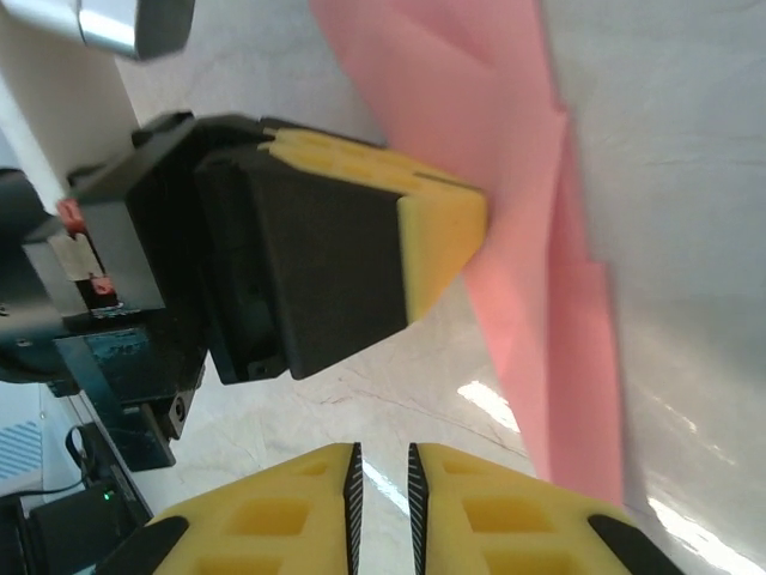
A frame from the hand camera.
The lateral move that lines the hand up with the paper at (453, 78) is 2.2cm to the right.
The along-axis distance from the fingertips to the paper works out to 9.3cm.
